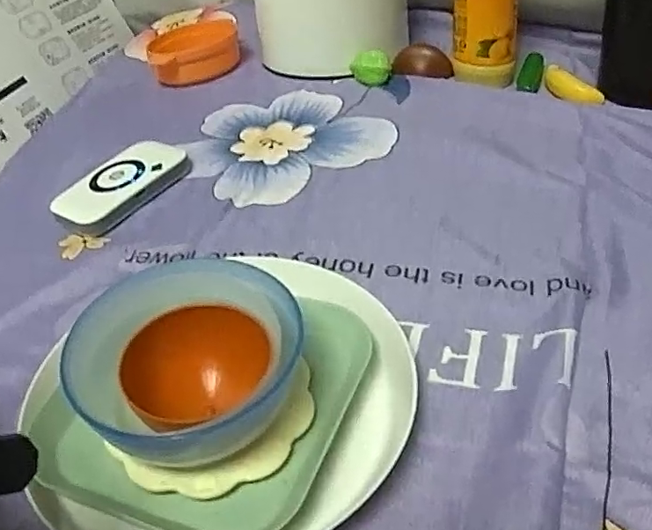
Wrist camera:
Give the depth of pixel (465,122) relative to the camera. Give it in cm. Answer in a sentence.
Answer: Measured from the camera, pixel (465,122) is 49.6 centimeters away.
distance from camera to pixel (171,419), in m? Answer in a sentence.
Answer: The distance between the lens and pixel (171,419) is 0.238 meters.
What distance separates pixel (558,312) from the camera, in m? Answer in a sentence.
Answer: In this image, the depth of pixel (558,312) is roughly 0.325 meters.
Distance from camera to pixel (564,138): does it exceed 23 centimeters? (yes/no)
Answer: Yes
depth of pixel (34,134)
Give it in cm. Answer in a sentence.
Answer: Pixel (34,134) has a depth from the camera of 59.7 centimeters.
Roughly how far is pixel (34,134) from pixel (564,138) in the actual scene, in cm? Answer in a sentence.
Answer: The 3D distance between pixel (34,134) and pixel (564,138) comes to 48.4 centimeters.
